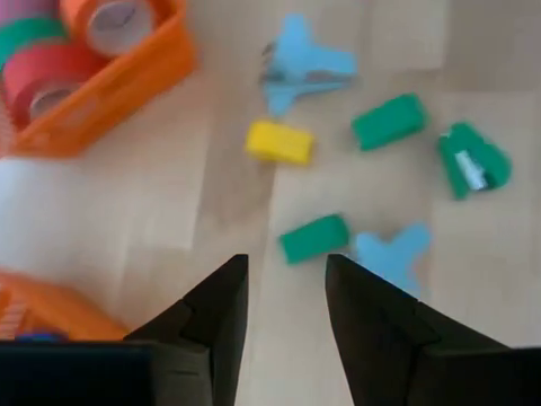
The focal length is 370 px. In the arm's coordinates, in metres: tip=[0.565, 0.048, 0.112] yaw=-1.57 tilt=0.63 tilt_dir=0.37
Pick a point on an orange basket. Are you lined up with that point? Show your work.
Orange basket: at (157, 63)
Going straight down, the gripper lands at: (319, 281)
Offset right in the image ~ -0.089 m
Offset up in the image ~ 0.132 m
Image right, in the arm's axes = (cos(yaw), sin(yaw)) = (cos(-1.57), sin(-1.57)) = (0.001, -1.000)
Image up, in the arm's axes = (-sin(yaw), cos(yaw)) = (1.000, 0.001)
Move = offset right * image right + offset up * image up = -0.089 * (0.001, -1.000) + 0.132 * (1.000, 0.001) = (0.132, 0.089) m
Goal = tip + move = (0.565, 0.048) + (0.132, 0.089) = (0.697, 0.137) m
Distance to move = sqrt(0.132**2 + 0.089**2) = 0.159 m
Lined up (within 0.02 m)? 0.159 >= 0.02, so no
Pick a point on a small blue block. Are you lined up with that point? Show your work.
Small blue block: at (388, 258)
Going straight down, the gripper lands at: (319, 281)
Offset right in the image ~ 0.035 m
Offset up in the image ~ 0.008 m
Image right, in the arm's axes = (cos(yaw), sin(yaw)) = (cos(-1.57), sin(-1.57)) = (0.001, -1.000)
Image up, in the arm's axes = (-sin(yaw), cos(yaw)) = (1.000, 0.001)
Move = offset right * image right + offset up * image up = 0.035 * (0.001, -1.000) + 0.008 * (1.000, 0.001) = (0.008, -0.035) m
Goal = tip + move = (0.565, 0.048) + (0.008, -0.035) = (0.573, 0.013) m
Distance to move = sqrt(0.008**2 + (-0.035)**2) = 0.036 m
Lined up (within 0.02 m)? 0.036 >= 0.02, so no
